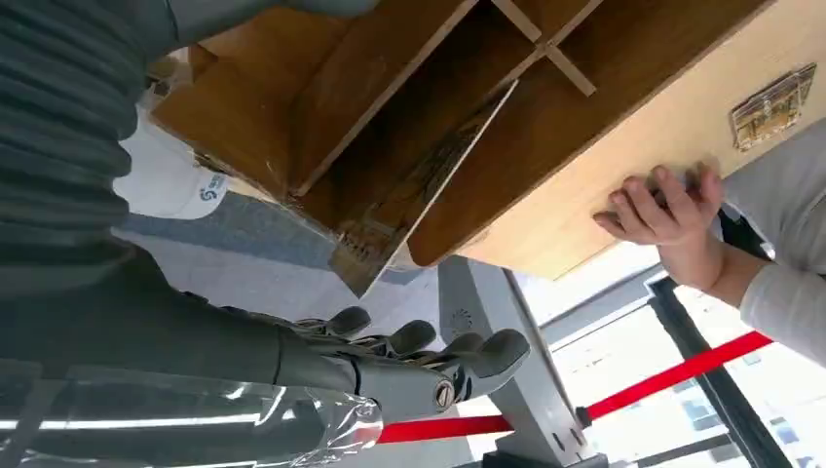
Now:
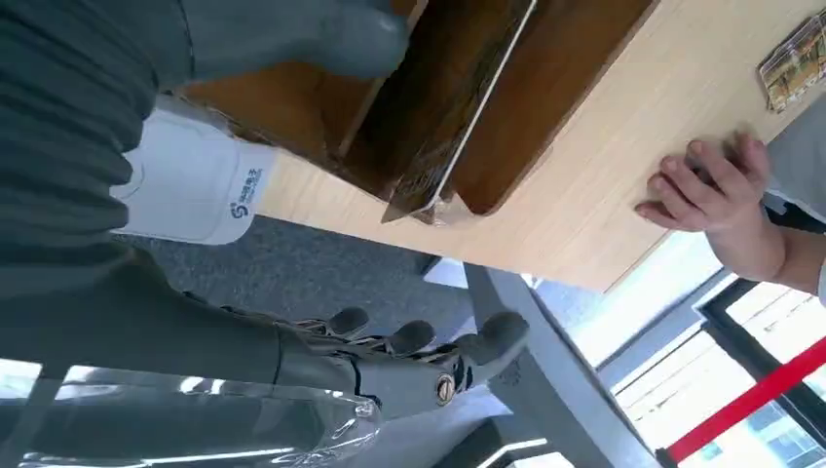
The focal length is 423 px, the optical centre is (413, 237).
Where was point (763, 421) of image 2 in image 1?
[682, 386]
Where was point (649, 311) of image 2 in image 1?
[605, 280]
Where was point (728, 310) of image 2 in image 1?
[674, 290]
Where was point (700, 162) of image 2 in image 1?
[660, 186]
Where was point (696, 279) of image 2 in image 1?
[652, 259]
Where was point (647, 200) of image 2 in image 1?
[606, 210]
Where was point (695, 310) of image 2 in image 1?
[646, 286]
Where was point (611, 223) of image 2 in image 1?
[568, 226]
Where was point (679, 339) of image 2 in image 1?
[626, 309]
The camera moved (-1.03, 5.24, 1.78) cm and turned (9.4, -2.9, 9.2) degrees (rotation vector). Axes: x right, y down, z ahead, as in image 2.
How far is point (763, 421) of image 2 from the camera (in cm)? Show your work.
In image 1: (682, 386)
Lens distortion: small
Corrected for the turn = (682, 386) rotated by (-9.4, 2.9, -9.2) degrees = (762, 423)
Shift in y = 423 − 421 = 2 px, too small to triangulate
Estimated depth ≈ 278.5 cm
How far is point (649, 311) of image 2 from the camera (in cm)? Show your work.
In image 1: (605, 280)
Lens distortion: small
Corrected for the turn = (605, 280) rotated by (-9.4, 2.9, -9.2) degrees = (647, 319)
Shift in y = 319 − 311 = 8 px, too small to triangulate
Estimated depth ≈ 285.8 cm
